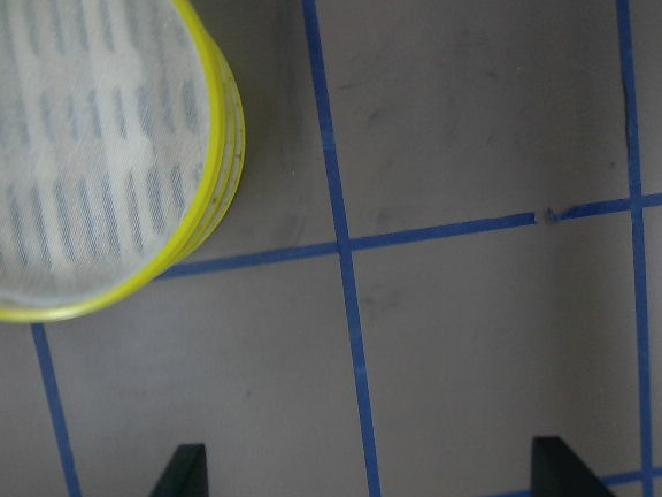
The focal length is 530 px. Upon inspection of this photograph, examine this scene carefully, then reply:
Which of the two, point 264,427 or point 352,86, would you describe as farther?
point 264,427

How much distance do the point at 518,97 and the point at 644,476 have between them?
347mm

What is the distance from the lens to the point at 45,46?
0.300 m

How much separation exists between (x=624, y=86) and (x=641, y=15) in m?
0.054

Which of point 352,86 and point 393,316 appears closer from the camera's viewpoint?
point 352,86

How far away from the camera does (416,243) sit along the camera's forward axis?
41.9 centimetres

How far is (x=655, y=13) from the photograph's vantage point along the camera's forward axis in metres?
0.403

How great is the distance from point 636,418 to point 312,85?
1.274ft

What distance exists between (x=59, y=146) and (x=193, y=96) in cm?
8.4

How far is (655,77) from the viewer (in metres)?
0.410

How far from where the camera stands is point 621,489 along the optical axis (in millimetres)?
463

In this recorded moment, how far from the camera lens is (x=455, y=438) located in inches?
17.55

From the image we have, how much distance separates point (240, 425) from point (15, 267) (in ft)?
0.691

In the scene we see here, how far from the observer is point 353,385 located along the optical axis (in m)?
0.433

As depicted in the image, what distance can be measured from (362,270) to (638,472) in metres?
0.305

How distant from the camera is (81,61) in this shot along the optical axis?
303 millimetres

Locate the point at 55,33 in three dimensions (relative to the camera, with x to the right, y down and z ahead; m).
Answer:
(-0.156, -0.121, 0.299)

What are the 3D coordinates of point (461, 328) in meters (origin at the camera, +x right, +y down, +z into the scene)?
(0.106, 0.065, 0.432)

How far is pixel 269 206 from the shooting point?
40.8cm

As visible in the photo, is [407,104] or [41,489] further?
[41,489]

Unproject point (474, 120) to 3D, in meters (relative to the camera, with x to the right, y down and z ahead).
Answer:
(0.110, -0.098, 0.408)
